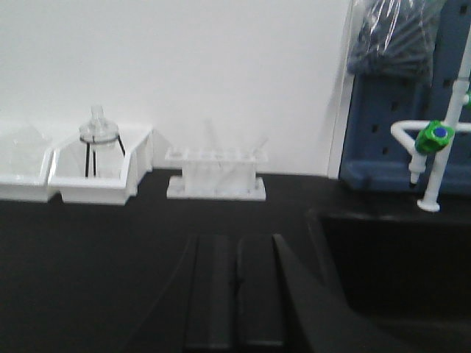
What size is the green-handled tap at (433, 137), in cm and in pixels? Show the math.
Real span: about 5.4 cm
Edges: (419, 152), (445, 126)
Apparent span = sqrt((445 - 419)^2 + (152 - 126)^2) = 37 px
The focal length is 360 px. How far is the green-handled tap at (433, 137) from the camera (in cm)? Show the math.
Depth = focal length * real span / apparent span = 360 * 5.4 / 37 = 52.5 cm
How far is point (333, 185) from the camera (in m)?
0.867
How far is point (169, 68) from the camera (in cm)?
82.7
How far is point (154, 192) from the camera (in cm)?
80.9
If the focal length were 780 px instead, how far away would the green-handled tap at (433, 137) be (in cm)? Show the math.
Depth = focal length * real span / apparent span = 780 * 5.4 / 37 = 113.8 cm
